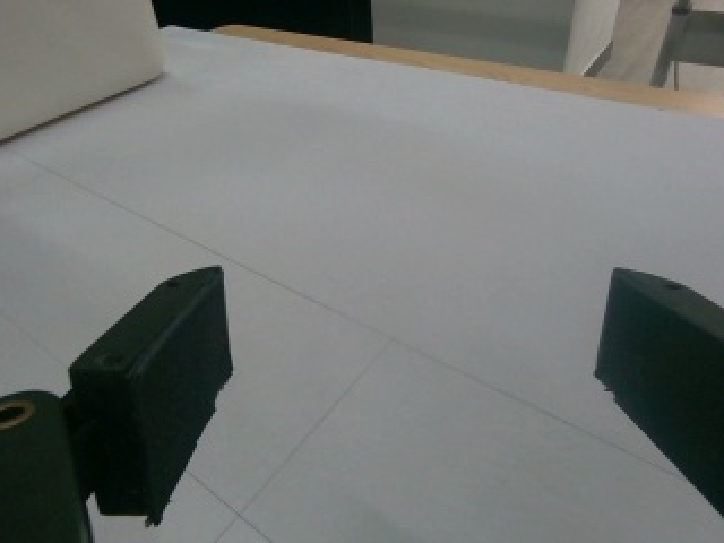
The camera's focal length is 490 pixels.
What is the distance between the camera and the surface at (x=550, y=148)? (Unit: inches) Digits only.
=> 13.1
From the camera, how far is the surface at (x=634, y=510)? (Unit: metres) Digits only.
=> 0.154
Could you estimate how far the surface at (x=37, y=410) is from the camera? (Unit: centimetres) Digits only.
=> 6.6
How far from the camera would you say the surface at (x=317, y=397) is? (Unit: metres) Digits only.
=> 0.195
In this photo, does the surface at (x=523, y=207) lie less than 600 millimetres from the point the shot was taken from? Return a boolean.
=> true
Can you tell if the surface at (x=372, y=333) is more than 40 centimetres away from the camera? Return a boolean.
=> false
